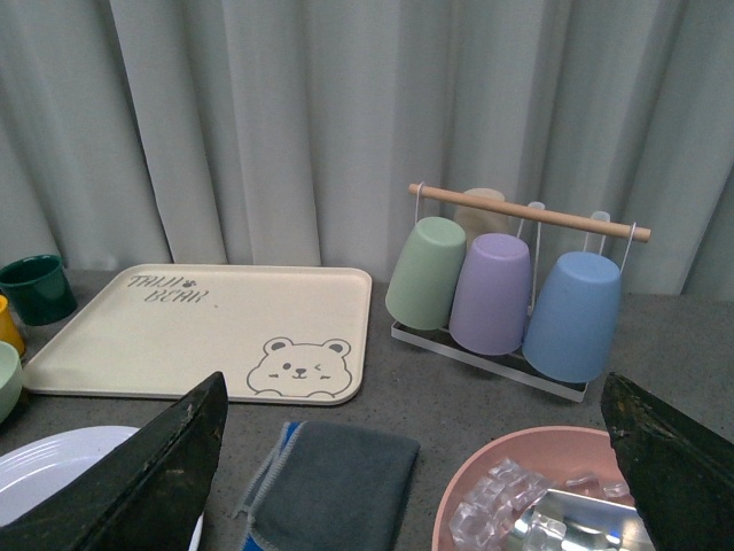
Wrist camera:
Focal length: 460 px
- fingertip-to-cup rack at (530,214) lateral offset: Right 16.6 centimeters
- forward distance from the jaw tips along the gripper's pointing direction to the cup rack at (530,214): 38.7 centimeters
